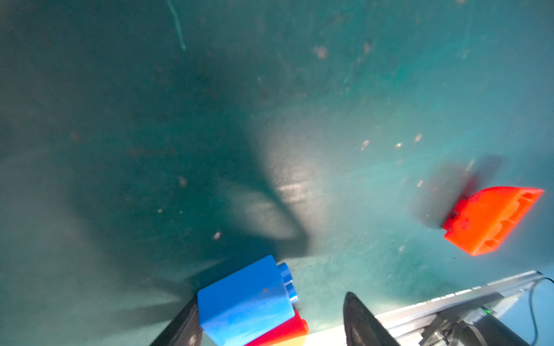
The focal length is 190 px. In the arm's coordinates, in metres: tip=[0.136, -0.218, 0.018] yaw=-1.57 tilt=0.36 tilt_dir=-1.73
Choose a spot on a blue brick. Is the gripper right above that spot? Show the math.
Blue brick: pixel (245, 299)
Spot straight below the gripper: (272, 296)
Offset right in the picture: about -0.013 m
Offset up in the picture: about 0.010 m
Picture right, in the arm's axes = (cos(yaw), sin(yaw)) = (cos(-1.57), sin(-1.57)) = (0.001, -1.000)
Picture up, in the arm's axes = (-sin(yaw), cos(yaw)) = (1.000, 0.001)
Move = offset right * picture right + offset up * picture up = -0.013 * (0.001, -1.000) + 0.010 * (1.000, 0.001) = (0.010, 0.013) m
New position = tip + move = (0.136, -0.218) + (0.010, 0.013) = (0.146, -0.205) m
Length of the move = sqrt(0.010^2 + 0.013^2) = 0.016 m
Lined up (within 0.02 m)? 0.016 < 0.02, so yes
